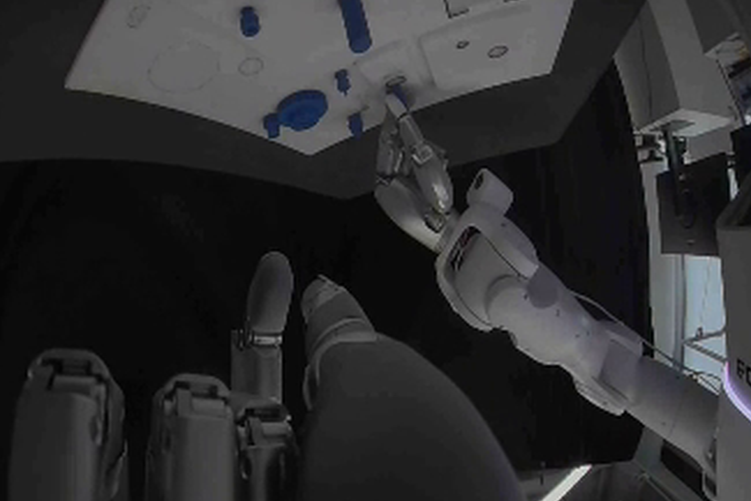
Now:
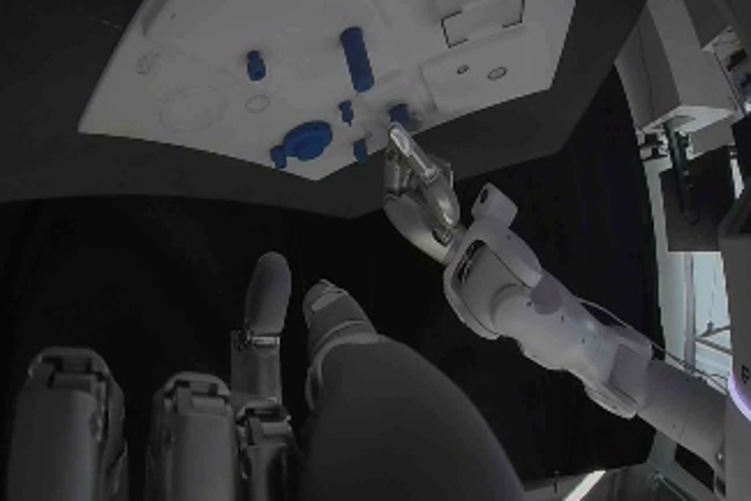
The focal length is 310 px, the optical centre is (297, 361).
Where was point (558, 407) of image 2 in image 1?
[546, 400]
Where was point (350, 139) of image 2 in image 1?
[345, 111]
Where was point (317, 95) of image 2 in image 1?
[313, 61]
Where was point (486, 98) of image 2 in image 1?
[485, 78]
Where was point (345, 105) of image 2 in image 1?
[341, 74]
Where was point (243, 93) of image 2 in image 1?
[236, 53]
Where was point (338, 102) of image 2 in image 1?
[334, 70]
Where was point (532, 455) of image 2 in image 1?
[525, 452]
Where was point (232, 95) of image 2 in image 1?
[224, 55]
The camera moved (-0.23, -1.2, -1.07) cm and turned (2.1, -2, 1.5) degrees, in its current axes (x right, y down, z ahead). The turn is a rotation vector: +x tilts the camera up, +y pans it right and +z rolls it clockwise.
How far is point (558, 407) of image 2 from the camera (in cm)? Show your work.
Same point in image 1: (546, 400)
Lens distortion: too large to triangulate
Depth ≈ 100.5 cm
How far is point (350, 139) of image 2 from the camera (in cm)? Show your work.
Same point in image 1: (345, 111)
Lens distortion: too large to triangulate
Depth ≈ 38.2 cm
